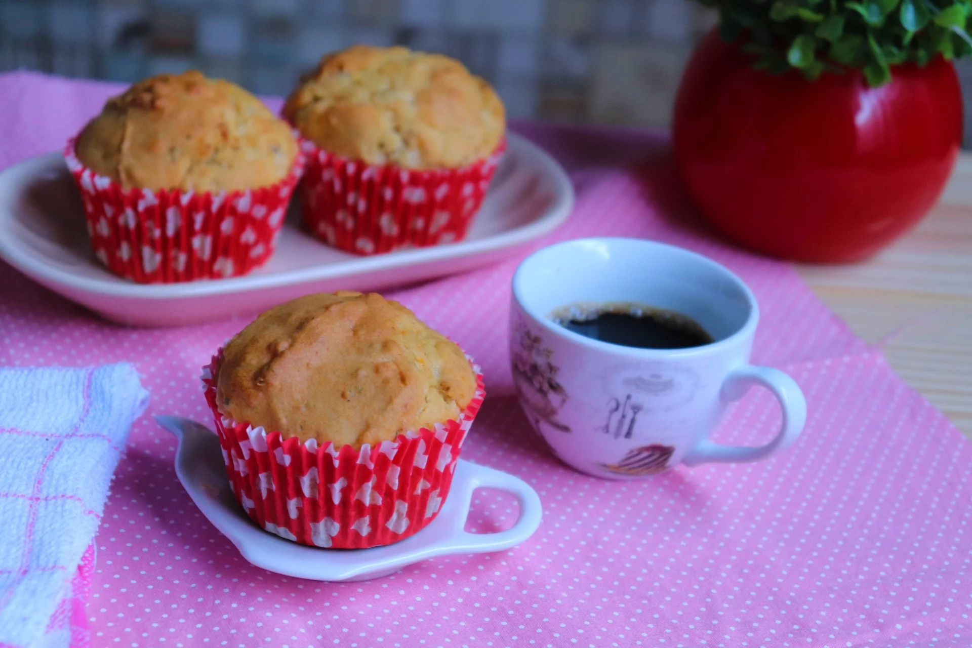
Determine the physical width of the white coffee cup. (Unit: cm) Round it.
7 cm wide.
Determine the physical width of the muffin at x=341, y=419. (Unit: cm) Round it.
7 cm wide.
Compute the depth of the muffin at x=341, y=419 in camera coordinates. (Unit: cm) Round it.
Roughly 39 cm from the viewpoint.
